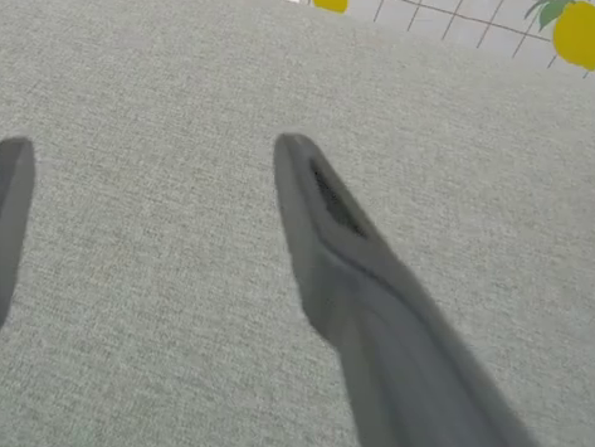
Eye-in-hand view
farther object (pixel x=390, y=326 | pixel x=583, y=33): Pixel x=583, y=33.
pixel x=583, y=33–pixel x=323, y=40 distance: 66 cm.
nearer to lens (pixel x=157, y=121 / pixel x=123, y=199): Pixel x=123, y=199.
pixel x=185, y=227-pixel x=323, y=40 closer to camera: Pixel x=185, y=227.
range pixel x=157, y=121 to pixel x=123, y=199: 5 cm.
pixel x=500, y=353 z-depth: 24 cm.
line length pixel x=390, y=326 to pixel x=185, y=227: 16 cm.
